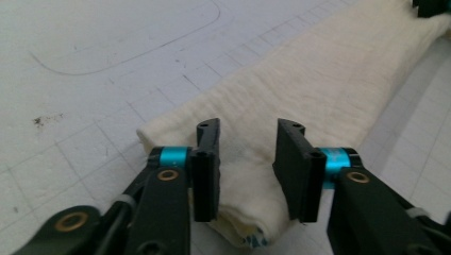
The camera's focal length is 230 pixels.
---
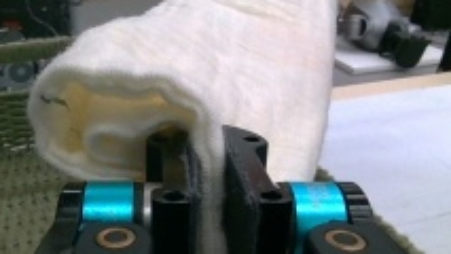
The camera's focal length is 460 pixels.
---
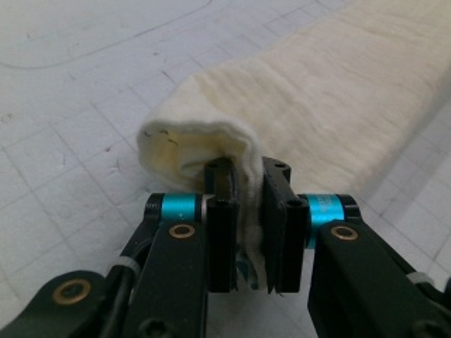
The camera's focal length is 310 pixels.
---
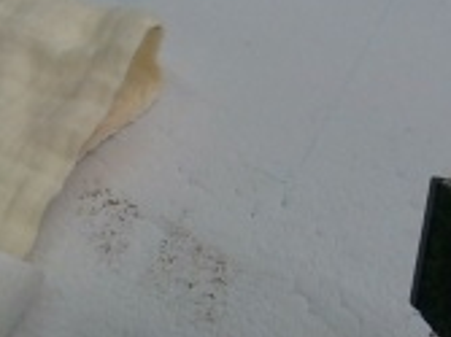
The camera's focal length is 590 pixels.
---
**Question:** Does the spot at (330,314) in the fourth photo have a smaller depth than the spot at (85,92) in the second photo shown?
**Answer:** No

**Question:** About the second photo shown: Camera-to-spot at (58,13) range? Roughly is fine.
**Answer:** ~2458mm

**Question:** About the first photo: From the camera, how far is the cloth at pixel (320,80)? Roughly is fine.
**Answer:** ~167mm

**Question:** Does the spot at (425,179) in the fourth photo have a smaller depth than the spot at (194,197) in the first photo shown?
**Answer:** No

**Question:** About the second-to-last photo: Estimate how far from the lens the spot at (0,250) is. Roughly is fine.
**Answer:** ~97mm

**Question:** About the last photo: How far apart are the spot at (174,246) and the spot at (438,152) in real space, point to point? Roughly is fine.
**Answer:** ~93mm

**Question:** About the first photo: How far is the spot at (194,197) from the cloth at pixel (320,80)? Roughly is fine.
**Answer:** ~135mm

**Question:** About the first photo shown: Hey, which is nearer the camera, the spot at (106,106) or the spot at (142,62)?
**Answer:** The spot at (106,106)

